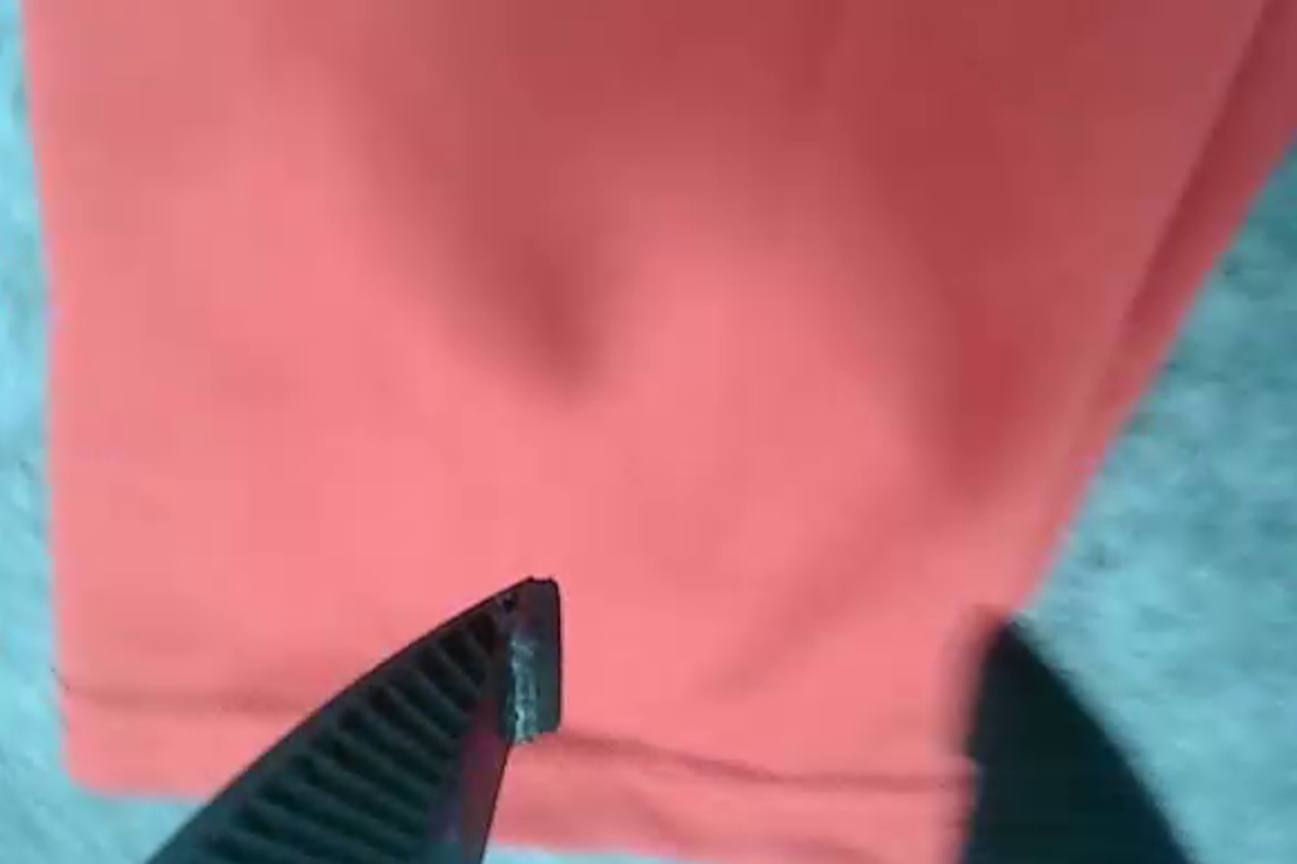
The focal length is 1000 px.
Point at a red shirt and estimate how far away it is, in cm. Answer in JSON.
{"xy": [563, 246], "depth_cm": 15.2}
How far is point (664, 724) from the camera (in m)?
0.186
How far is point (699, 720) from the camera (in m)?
0.185
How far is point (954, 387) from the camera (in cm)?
15.7
